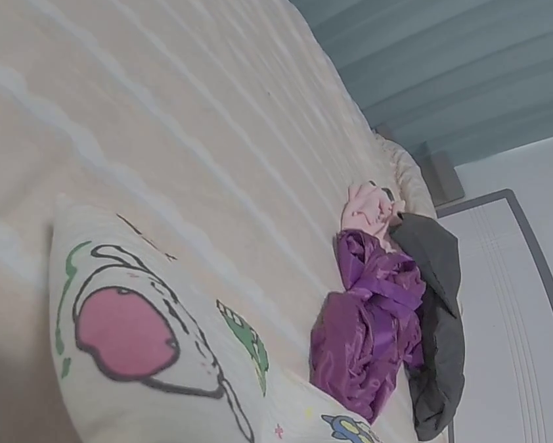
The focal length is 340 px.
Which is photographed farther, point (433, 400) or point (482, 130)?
point (482, 130)

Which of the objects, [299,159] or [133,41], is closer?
[133,41]

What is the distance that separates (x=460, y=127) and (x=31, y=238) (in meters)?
1.898

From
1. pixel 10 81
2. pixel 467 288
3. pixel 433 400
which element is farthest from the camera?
pixel 467 288

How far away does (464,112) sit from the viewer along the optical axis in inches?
62.92

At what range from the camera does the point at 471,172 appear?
5.465 feet

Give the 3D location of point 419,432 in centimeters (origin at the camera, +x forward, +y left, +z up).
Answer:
(56.4, -29.7, -38.1)

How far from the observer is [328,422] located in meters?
0.166

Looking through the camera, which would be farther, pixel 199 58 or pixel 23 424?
pixel 199 58

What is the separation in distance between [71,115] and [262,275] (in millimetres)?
174

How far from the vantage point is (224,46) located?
39.9 cm

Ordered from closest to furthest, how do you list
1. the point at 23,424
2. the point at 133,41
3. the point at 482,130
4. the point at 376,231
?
the point at 23,424
the point at 133,41
the point at 376,231
the point at 482,130

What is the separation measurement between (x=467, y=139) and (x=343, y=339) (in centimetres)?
174.8

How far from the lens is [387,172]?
1146mm

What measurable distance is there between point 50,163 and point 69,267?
0.271 feet

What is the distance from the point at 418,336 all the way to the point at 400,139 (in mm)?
1413

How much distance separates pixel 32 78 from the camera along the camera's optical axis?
0.156 metres

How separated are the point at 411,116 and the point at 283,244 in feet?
5.217

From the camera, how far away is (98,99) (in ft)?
0.629

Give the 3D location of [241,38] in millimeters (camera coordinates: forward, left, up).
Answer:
(468, 39, 255)

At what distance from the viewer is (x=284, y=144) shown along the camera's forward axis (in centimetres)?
42.6

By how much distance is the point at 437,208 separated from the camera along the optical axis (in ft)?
5.188

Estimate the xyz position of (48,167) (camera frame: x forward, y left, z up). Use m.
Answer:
(0.143, 0.105, 0.032)
